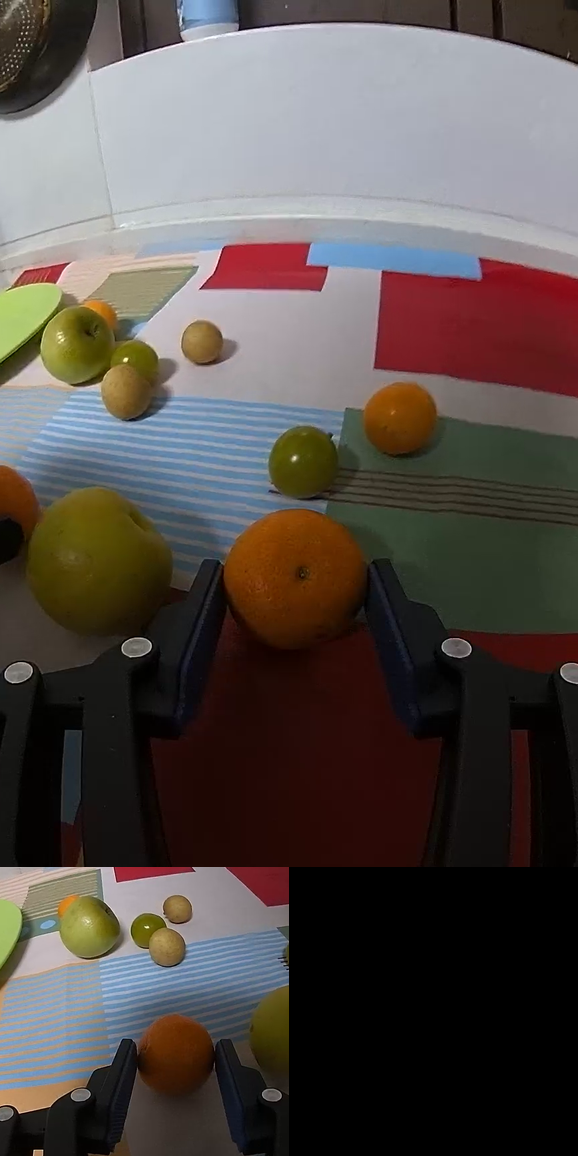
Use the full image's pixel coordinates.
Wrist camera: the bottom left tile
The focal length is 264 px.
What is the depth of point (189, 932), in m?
0.236
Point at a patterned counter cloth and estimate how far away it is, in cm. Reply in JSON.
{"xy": [59, 996], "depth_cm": 18.3}
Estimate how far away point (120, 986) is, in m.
0.191
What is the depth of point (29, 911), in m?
0.274
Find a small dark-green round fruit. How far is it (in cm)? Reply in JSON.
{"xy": [148, 930], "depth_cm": 20.6}
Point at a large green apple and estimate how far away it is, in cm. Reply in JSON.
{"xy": [90, 928], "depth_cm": 18.6}
